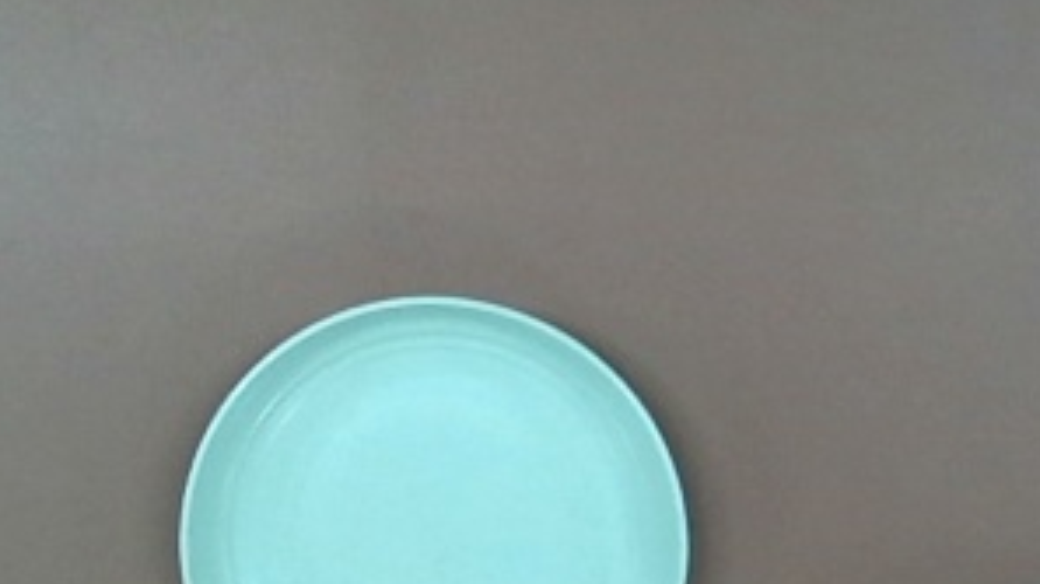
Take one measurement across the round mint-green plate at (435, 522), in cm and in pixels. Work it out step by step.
True size ≈ 19.9 cm
Edges: (180, 545), (684, 545)
Apparent size = 684 − 180 = 504 px
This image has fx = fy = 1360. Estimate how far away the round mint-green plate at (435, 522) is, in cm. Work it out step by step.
Depth = focal length × true size ÷ apparent size = 1360 × 19.9 ÷ 504 = 53.7 cm
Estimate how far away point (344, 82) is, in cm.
53.7
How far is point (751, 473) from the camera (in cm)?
55.1
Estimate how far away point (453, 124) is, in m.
0.54
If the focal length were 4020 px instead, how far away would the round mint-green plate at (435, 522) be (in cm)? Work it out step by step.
Depth = focal length × true size ÷ apparent size = 4020 × 19.9 ÷ 504 = 158.7 cm
